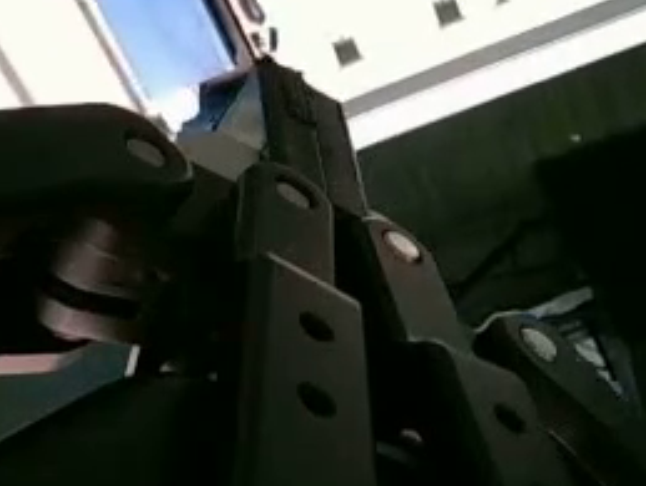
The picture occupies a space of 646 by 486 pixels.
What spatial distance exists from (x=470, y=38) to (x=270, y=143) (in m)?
0.25

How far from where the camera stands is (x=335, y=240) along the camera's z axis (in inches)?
5.24

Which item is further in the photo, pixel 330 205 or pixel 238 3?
pixel 238 3

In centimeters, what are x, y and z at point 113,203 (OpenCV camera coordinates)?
(-2.3, -0.4, 10.8)

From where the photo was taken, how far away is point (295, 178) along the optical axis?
0.13 meters

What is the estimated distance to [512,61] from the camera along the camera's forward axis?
1.243 ft

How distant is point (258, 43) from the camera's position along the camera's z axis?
0.673ft

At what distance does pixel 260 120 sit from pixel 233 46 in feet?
0.17

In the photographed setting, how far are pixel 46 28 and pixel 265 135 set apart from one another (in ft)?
0.79

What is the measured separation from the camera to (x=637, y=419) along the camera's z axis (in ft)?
0.40

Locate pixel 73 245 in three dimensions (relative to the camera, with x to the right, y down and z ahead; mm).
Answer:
(-28, 0, 109)

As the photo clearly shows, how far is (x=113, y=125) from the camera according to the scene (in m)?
0.12

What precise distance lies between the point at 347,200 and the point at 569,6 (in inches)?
10.17

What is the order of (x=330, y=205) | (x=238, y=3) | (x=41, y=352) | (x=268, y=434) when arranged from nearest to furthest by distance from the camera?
1. (x=268, y=434)
2. (x=41, y=352)
3. (x=330, y=205)
4. (x=238, y=3)

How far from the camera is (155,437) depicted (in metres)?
0.08

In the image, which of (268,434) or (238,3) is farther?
(238,3)

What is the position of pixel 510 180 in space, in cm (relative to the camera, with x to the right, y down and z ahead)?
(25.1, -8.6, 137.7)

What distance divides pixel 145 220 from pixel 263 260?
0.056ft

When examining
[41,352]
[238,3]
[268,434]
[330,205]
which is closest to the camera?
[268,434]

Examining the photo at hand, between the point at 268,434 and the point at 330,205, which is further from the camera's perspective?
the point at 330,205

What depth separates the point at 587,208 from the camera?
129.1 cm

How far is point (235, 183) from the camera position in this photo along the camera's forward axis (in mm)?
132
